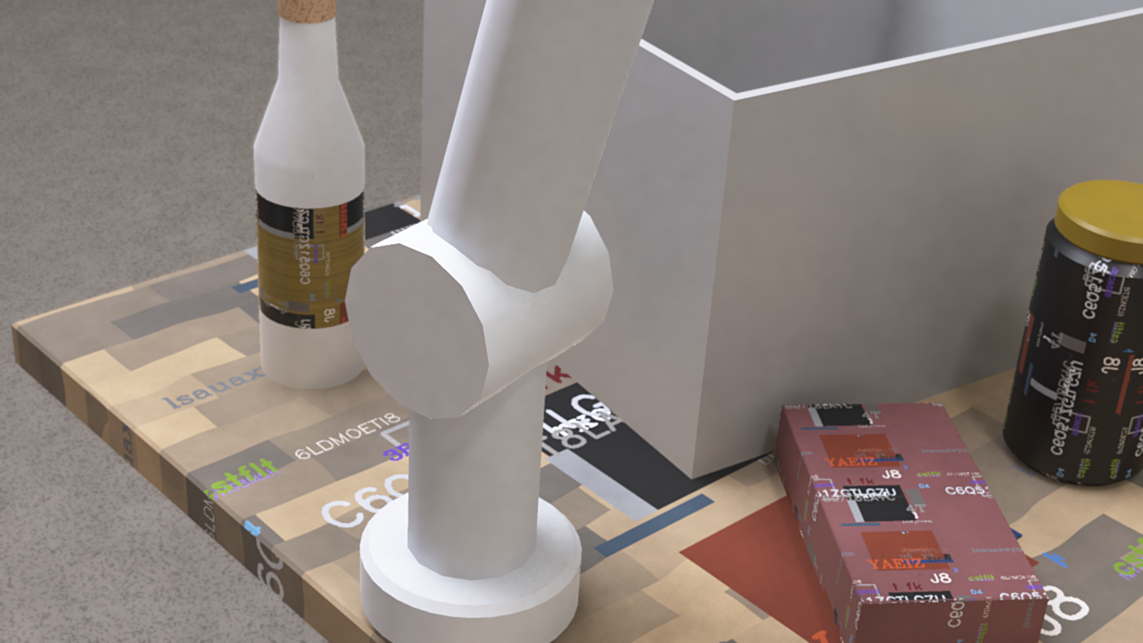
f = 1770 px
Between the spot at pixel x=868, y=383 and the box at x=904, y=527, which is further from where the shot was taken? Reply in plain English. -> Of the two, the box at x=904, y=527 and the spot at pixel x=868, y=383, the farther is the spot at pixel x=868, y=383.
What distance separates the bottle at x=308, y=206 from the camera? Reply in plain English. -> Relative to the camera, the bottle at x=308, y=206 sits at a depth of 95.1 centimetres.
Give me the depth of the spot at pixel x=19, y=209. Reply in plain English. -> The photo places the spot at pixel x=19, y=209 at a depth of 274.4 centimetres.
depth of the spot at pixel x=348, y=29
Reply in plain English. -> Looking through the camera, the spot at pixel x=348, y=29 is about 349.1 centimetres away.
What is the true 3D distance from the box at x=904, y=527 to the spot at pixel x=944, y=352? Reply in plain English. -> Between the box at x=904, y=527 and the spot at pixel x=944, y=352, the distance is 19.4 centimetres.
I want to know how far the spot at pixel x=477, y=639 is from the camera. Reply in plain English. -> The z-distance from the camera to the spot at pixel x=477, y=639 is 80.2 centimetres.
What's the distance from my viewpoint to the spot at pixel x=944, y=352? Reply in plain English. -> In this image, the depth of the spot at pixel x=944, y=352 is roughly 102.9 centimetres.
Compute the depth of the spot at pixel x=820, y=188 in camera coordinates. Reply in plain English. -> The photo places the spot at pixel x=820, y=188 at a depth of 90.6 centimetres.
